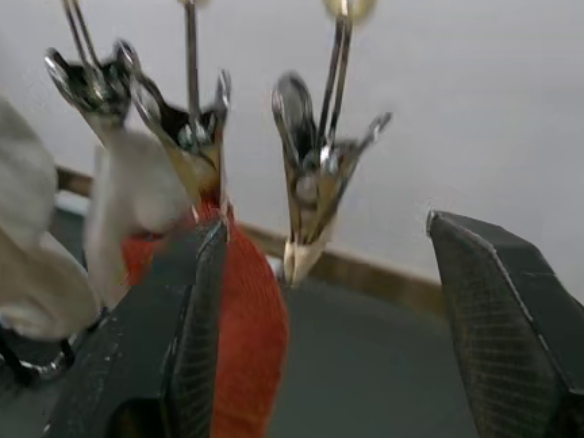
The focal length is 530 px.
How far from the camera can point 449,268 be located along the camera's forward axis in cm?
9.7

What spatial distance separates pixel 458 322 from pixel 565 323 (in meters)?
0.027

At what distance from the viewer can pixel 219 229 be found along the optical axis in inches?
3.73

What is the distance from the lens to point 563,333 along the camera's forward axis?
0.219ft

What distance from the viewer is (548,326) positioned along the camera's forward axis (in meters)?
0.068

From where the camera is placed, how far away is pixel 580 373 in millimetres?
63

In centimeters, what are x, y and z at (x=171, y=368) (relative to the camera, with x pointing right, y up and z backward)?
(-1.4, -1.7, -6.3)

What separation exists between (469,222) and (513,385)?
3.2cm

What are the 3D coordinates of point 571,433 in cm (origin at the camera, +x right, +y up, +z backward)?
(3.2, -2.5, -6.3)

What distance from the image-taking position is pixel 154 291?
74 millimetres

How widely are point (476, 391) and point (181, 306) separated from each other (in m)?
0.048

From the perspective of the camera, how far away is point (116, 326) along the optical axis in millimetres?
70

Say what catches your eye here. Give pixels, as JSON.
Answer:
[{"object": "red sock", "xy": [242, 353]}]

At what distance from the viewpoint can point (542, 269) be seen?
0.076m
